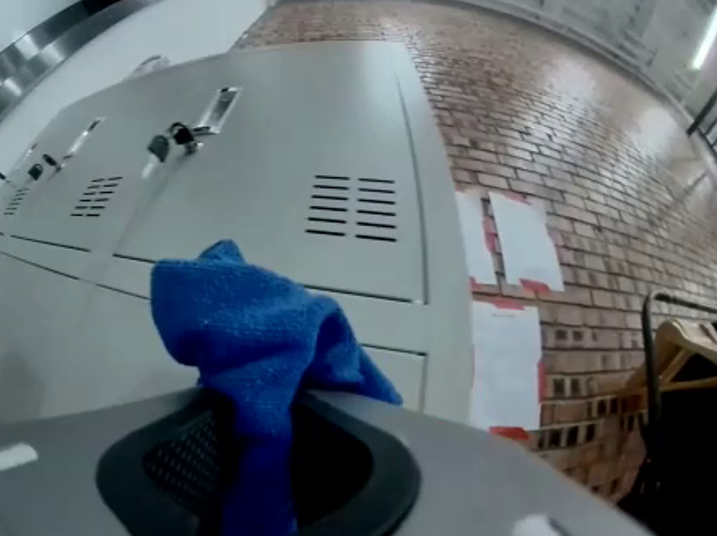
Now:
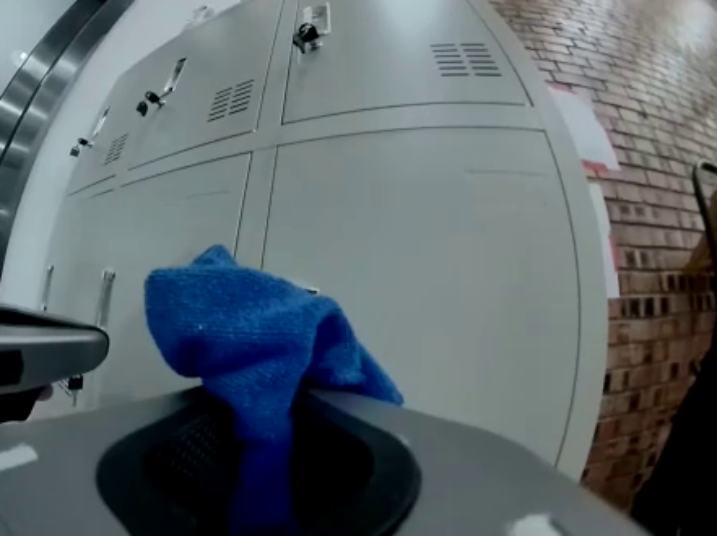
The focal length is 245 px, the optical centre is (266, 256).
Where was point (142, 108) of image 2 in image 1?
[35, 171]
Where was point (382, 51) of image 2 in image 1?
[252, 174]
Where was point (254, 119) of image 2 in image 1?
[97, 235]
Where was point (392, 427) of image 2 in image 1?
on the gripper
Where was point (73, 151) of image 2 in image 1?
out of view
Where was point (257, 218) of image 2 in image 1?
[59, 366]
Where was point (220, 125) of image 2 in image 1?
[74, 227]
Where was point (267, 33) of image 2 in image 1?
[168, 114]
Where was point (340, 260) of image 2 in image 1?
hidden
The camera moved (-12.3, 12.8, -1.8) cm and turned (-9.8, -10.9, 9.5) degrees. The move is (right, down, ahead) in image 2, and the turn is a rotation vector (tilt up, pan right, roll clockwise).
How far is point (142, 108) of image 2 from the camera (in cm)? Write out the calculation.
In image 1: (35, 171)
Lens distortion: too large to triangulate
Depth ~ 36.5 cm
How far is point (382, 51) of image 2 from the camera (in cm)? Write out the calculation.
In image 1: (252, 174)
Lens distortion: too large to triangulate
Depth ~ 22.0 cm
